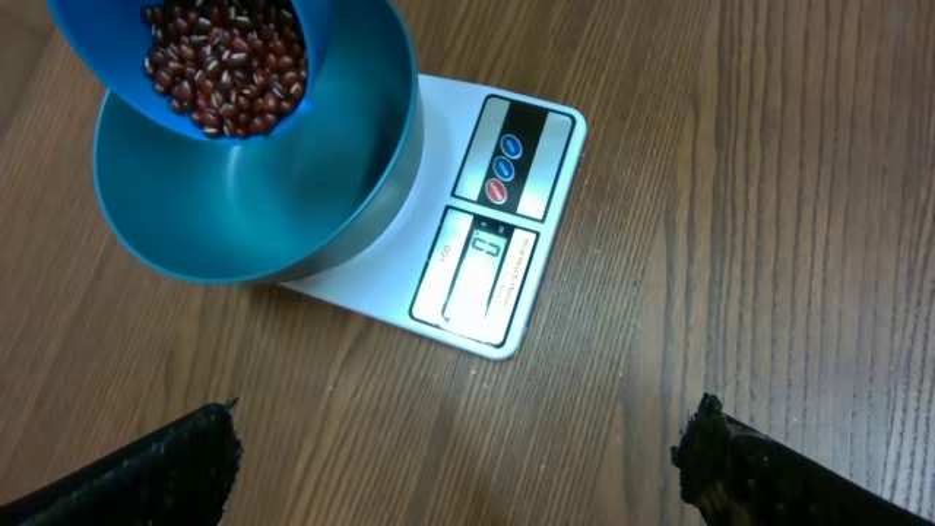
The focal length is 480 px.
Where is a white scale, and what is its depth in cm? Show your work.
Pixel: (443, 278)
Edge pixels: (399, 326), (479, 85)
Span in the image = sqrt((479 - 399)**2 + (326 - 85)**2) = 254 px
True span ~ 15.1 cm
Distance = focal length * true span / span in the image = 480 * 15.1 / 254 = 28.5 cm
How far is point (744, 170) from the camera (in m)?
0.263
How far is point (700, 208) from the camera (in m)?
0.264
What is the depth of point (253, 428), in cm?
28.9
